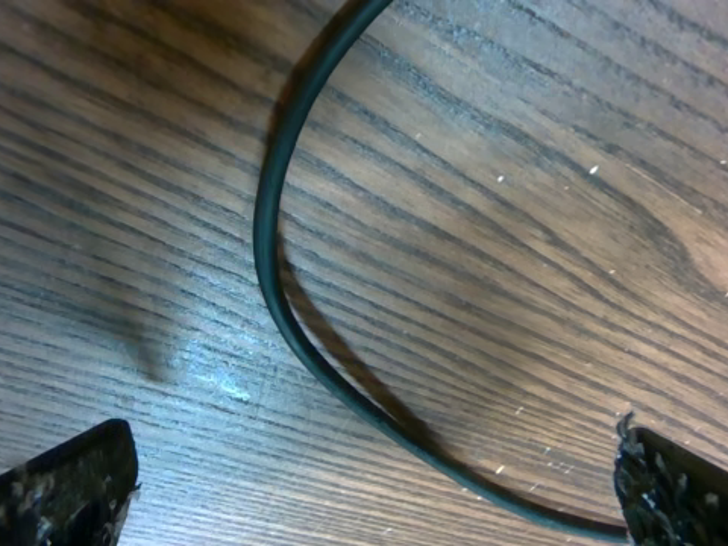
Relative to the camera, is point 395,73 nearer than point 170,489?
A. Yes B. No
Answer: A
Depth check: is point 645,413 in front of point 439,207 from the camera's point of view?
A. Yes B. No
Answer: B
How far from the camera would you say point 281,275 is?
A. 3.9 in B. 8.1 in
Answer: A
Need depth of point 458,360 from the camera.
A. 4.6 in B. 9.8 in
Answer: A
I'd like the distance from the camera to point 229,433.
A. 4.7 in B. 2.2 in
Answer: A
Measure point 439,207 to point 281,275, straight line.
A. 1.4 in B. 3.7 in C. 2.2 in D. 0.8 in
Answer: A
